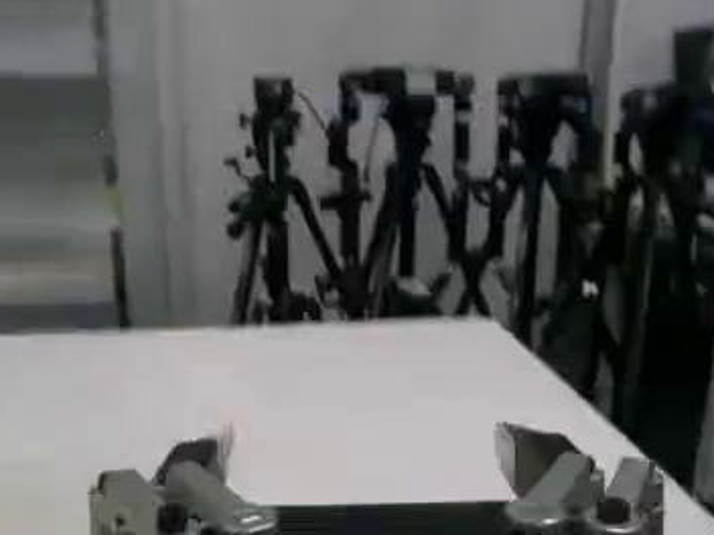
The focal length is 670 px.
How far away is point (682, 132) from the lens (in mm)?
1341

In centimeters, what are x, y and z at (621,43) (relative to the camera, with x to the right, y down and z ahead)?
(68.8, -58.0, 177.4)

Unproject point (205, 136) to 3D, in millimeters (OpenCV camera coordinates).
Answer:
(-365, -314, 1639)

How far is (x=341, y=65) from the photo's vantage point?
1.680 m

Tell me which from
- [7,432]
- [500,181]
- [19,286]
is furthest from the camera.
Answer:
[500,181]

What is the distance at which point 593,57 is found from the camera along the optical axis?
1.765m

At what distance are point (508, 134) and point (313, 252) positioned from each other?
0.533m

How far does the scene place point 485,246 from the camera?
1.505 meters

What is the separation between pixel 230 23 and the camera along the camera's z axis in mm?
1610

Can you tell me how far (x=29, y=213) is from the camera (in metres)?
1.425

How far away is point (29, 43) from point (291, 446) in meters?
1.287

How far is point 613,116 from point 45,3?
4.503ft

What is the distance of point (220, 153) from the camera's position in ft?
5.402

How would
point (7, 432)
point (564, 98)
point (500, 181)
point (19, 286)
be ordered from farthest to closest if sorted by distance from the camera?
point (500, 181)
point (564, 98)
point (19, 286)
point (7, 432)

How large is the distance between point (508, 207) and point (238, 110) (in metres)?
0.690

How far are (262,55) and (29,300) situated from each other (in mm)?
849

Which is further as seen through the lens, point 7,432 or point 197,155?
point 197,155

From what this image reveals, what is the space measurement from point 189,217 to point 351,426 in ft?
4.143

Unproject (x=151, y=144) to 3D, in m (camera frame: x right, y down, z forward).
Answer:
(-0.428, -0.253, 1.407)

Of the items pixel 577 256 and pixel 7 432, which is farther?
pixel 577 256

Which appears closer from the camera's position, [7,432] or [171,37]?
[7,432]

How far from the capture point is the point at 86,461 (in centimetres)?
43.8

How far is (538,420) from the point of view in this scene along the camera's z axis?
50.7 centimetres
